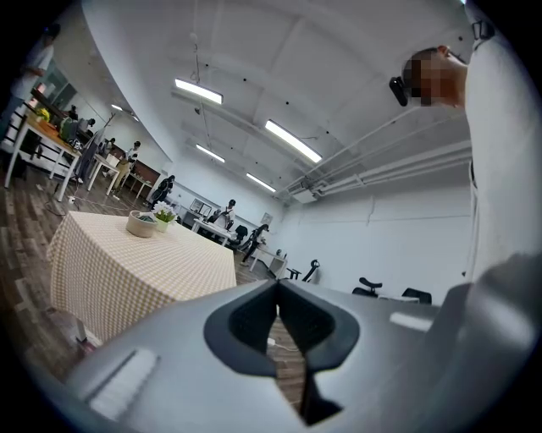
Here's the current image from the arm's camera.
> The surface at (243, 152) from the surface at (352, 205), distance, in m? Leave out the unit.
3.85
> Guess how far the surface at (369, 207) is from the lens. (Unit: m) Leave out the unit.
2.23
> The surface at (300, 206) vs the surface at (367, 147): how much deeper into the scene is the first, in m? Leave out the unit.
2.92
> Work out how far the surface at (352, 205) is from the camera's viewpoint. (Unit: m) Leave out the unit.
2.68
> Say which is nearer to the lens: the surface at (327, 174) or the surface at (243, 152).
surface at (327, 174)
